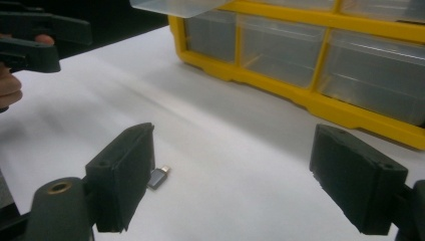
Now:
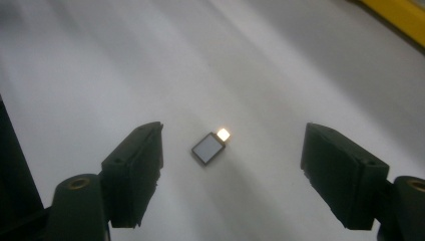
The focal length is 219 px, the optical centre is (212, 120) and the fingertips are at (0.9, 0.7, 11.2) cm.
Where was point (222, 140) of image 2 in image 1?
[164, 171]
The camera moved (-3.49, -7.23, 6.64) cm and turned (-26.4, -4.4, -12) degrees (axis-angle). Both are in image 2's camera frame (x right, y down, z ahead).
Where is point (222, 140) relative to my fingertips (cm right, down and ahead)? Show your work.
In image 1: (164, 171)
Lens distortion: small
Corrected for the turn = (164, 171) rotated by (26.4, 4.4, 12) degrees = (182, 60)
Shift in y = 60 - 140 = -80 px
Pixels from centre = 60 - 120 = -60 px
Depth = (focal length · move down - pixels from centre · move ahead) / shift = (219 · (-7.23) - (-60) · 6.64) / (-80) = (-1583.37 - (-398.4)) / (-80) = -1184.97 / (-80) = 14.8 cm
Right of the camera = (x - centre x) · depth / focal length = (222 - 212) · 14.8 / 219 = 0.7 cm
Down from the camera = (y - centre y) · depth / focal length = (140 - 120) · 14.8 / 219 = 1.4 cm
From the fingertips = (right, down, depth) - fingertips = (0.7, 1.4, 14.8) - (0.9, 0.7, 11.2) = (-0.2, 0.7, 3.6) cm
Between the fingers? no
